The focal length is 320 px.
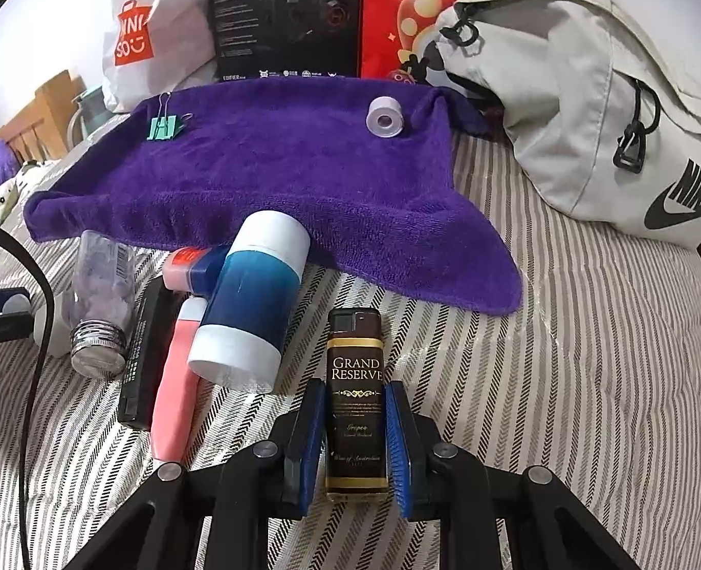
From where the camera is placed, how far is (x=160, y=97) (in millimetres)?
279

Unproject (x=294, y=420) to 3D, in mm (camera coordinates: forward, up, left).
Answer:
(89, -41, 17)

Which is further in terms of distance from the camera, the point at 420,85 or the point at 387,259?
the point at 420,85

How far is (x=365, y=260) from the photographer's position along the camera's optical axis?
0.144m

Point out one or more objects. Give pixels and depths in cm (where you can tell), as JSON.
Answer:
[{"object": "grey Nike backpack", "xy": [604, 114]}, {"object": "flat black bar", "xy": [143, 361], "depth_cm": 11.4}, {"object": "dark brown Grand Reserve lighter", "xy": [355, 406], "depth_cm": 10.7}, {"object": "pink tube", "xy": [176, 391], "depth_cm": 11.0}]

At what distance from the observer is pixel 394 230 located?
130mm

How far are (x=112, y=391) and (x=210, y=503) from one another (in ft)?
0.337

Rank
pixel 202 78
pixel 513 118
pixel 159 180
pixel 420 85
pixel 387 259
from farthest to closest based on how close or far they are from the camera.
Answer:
pixel 202 78, pixel 420 85, pixel 159 180, pixel 513 118, pixel 387 259

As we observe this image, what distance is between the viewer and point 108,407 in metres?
0.112

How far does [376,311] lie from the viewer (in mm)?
135

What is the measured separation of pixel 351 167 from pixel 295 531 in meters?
0.213

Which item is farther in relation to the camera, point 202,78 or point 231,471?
point 202,78

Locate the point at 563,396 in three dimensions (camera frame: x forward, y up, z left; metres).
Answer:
(0.119, -0.051, -0.102)

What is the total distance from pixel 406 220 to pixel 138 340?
13.2 cm

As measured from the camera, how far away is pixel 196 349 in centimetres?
10.1

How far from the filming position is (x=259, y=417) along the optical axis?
0.380ft

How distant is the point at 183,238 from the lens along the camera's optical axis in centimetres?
16.0

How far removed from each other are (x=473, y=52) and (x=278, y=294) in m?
0.220
